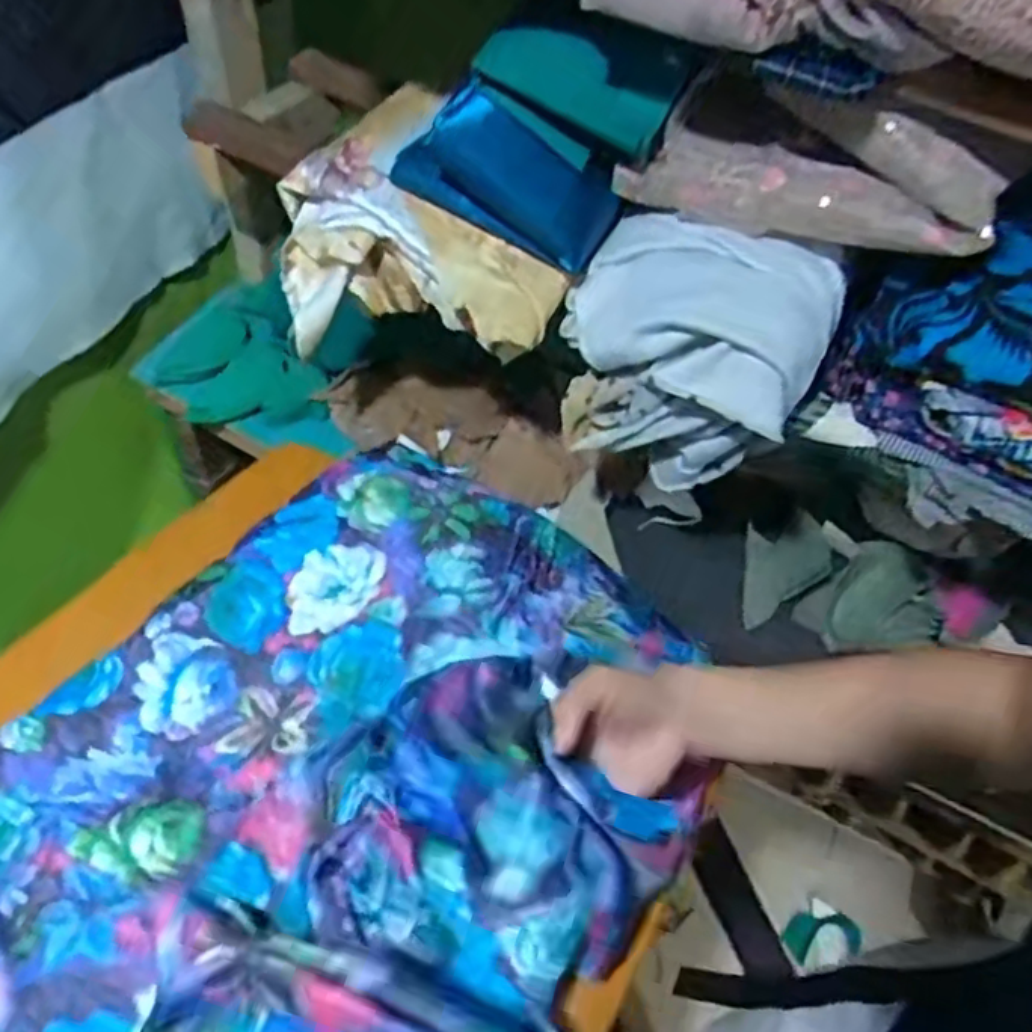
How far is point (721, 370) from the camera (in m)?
0.58
